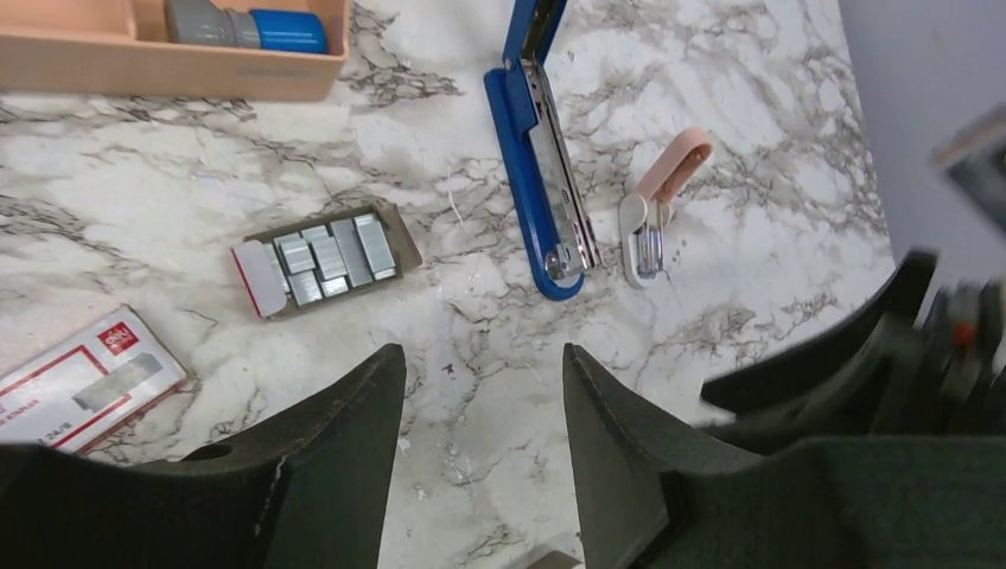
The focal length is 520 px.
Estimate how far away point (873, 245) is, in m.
0.582
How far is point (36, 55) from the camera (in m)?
0.188
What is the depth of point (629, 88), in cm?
40.1
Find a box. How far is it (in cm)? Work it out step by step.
Location: (99, 378)
Endpoints: (56, 345), (108, 433)
Size in the image = sqrt((108 - 56)^2 + (433 - 345)^2) = 102 px
True size: about 3.8 cm
Distance = focal length * true size / size in the image = 520 * 3.8 / 102 = 19.4 cm
